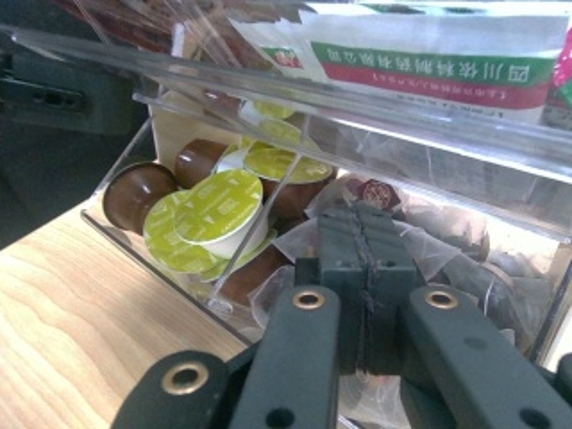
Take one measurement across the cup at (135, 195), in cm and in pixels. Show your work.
Actual span ≈ 4.9 cm
Edge pixels: (113, 224), (159, 165)
Span in the image = √((159 − 113)² + (224 − 165)²) = 75 px
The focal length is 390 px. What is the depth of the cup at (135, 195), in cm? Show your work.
Depth = focal length × actual span / span in the image = 390 × 4.9 / 75 = 25.5 cm
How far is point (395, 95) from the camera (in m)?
0.105
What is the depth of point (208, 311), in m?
0.177
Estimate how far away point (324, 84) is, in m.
0.118
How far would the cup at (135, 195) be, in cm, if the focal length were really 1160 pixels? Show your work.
Depth = focal length × actual span / span in the image = 1160 × 4.9 / 75 = 75.8 cm
